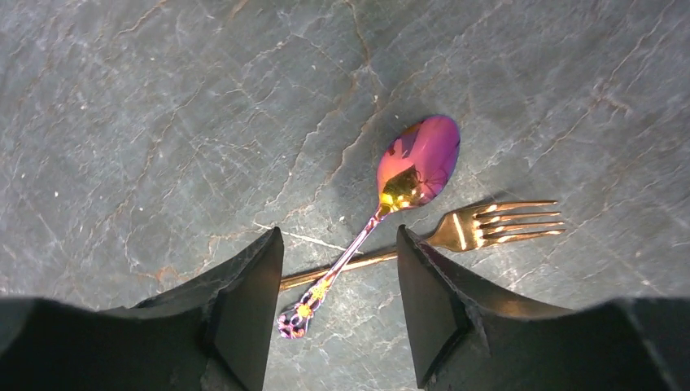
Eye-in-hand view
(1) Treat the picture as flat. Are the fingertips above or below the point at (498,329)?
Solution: above
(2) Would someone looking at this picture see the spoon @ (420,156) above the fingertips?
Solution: yes
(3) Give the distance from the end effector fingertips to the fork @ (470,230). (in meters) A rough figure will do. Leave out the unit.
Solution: 0.08
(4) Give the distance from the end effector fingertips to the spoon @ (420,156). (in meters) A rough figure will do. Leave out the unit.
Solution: 0.06
